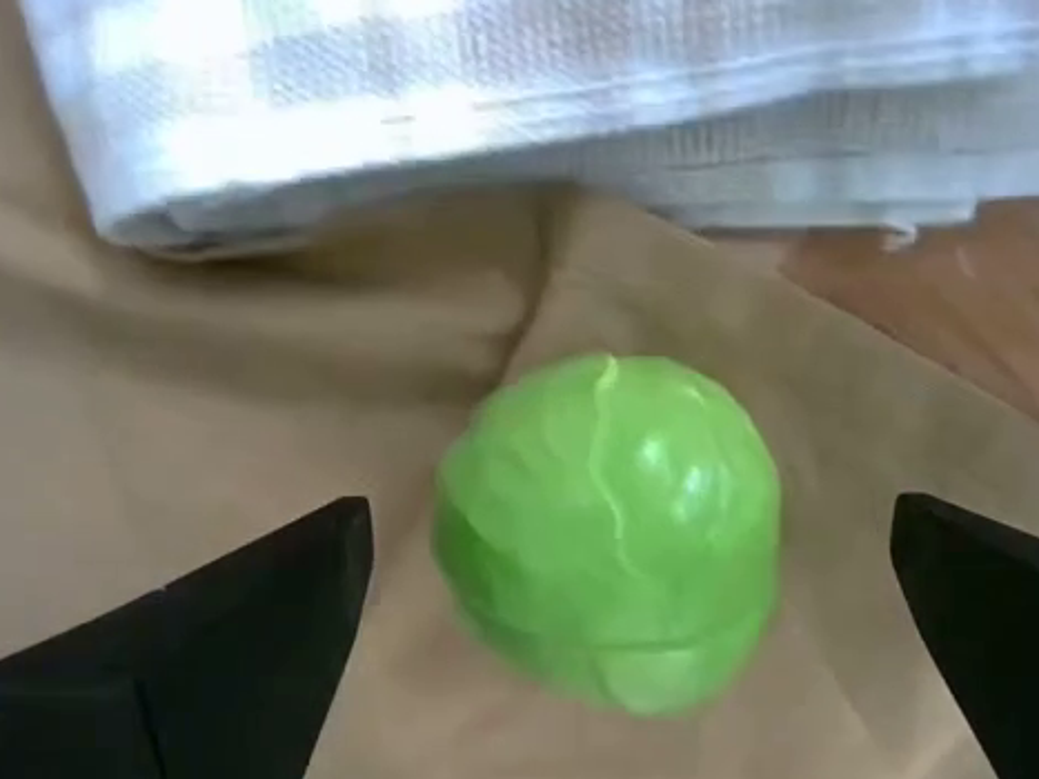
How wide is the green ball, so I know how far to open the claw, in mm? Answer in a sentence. The green ball has a width of 46 millimeters.
